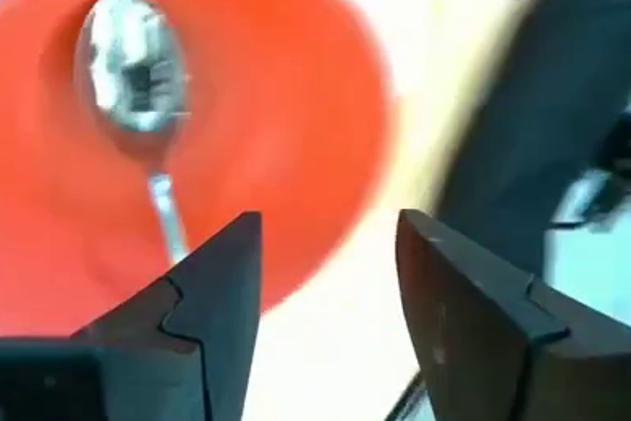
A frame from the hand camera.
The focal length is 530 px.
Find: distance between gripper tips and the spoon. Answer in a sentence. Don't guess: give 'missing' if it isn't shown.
From the fingertips, the distance to the spoon comes to 99 mm.
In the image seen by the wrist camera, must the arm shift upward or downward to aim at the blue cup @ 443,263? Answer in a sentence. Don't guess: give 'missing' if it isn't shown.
missing
